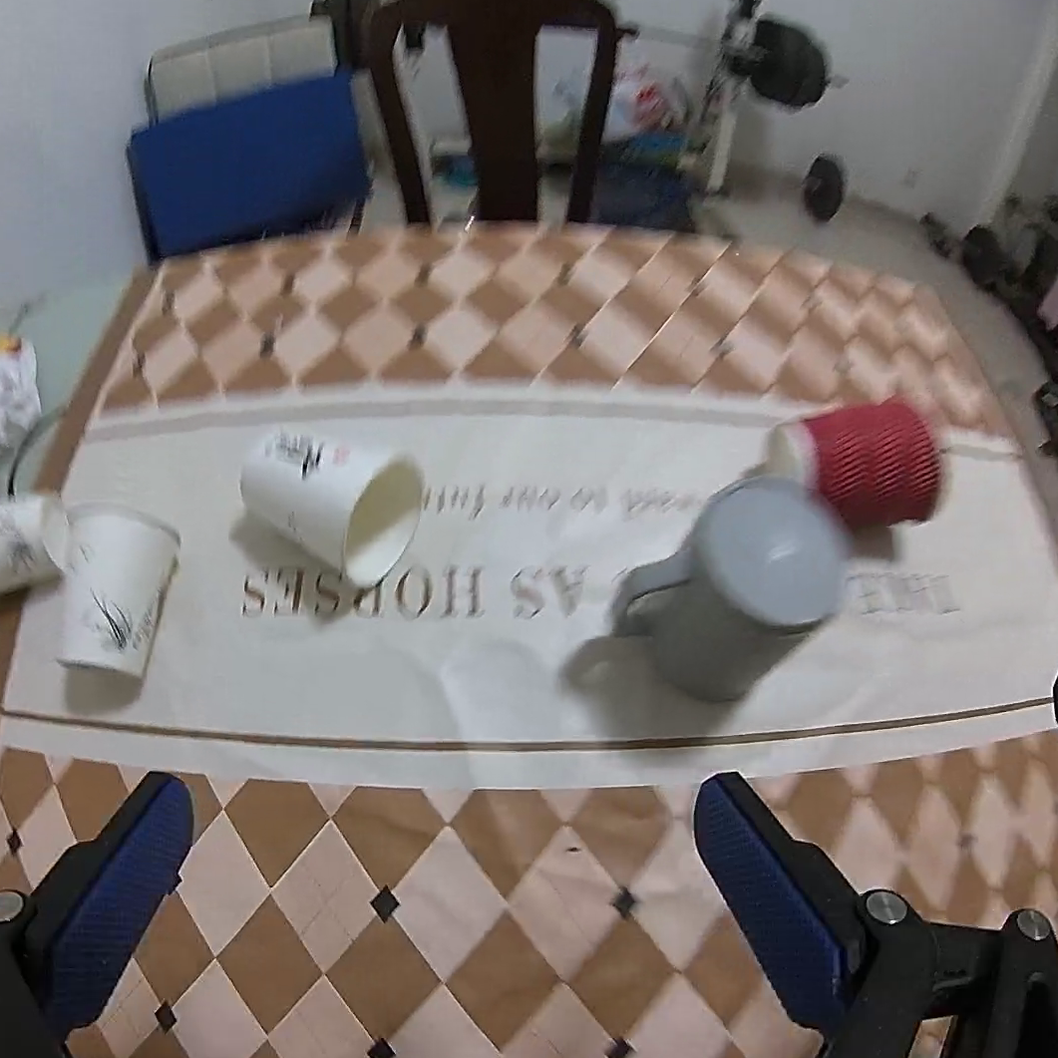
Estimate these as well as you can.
Input: If the white paper cup gets towed away from the middle of the image, which side goes last, right or left?
Output: right
Input: Would swinging the camera right bring the white paper cup closer to the middle of the image?
Output: no
